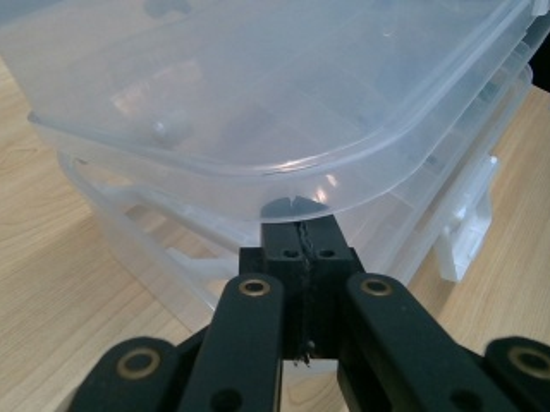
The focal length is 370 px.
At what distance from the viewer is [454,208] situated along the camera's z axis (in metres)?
0.21

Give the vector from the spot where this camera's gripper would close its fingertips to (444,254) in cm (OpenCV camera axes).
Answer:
(10.0, 2.2, 11.9)

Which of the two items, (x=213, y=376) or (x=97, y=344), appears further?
(x=97, y=344)

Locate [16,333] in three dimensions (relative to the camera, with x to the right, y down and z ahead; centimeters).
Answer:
(-16.4, 8.1, 22.5)

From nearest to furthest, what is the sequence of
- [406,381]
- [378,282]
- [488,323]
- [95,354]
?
[406,381] → [378,282] → [95,354] → [488,323]

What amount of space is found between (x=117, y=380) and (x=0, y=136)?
0.34 m

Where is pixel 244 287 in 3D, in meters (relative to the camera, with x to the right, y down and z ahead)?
(-0.006, 0.016, 0.075)

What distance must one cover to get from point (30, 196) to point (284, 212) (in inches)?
10.45

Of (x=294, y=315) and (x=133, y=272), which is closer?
(x=294, y=315)

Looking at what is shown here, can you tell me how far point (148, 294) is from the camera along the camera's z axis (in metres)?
0.25

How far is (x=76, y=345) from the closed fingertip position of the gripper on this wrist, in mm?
189

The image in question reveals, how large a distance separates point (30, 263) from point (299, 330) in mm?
245

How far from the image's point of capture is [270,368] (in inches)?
2.09

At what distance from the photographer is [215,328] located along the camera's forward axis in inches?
2.44

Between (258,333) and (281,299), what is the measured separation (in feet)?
0.04

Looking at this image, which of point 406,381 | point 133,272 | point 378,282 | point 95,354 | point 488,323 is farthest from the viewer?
point 488,323

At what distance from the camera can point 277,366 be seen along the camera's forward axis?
5.4 centimetres

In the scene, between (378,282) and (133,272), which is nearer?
(378,282)

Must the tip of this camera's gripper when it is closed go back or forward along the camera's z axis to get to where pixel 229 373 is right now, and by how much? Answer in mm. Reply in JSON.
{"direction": "back", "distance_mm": 62}

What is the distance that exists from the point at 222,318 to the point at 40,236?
0.849ft

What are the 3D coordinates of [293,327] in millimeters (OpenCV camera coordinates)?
(4, 27, 84)

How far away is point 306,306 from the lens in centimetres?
8.3

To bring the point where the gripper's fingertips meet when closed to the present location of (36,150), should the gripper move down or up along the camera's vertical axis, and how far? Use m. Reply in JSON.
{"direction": "up", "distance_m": 0.055}

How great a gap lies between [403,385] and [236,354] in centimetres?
2.4

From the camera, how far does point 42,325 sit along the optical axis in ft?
0.76

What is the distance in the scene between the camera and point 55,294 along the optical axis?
243mm

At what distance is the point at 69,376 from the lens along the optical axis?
216 mm
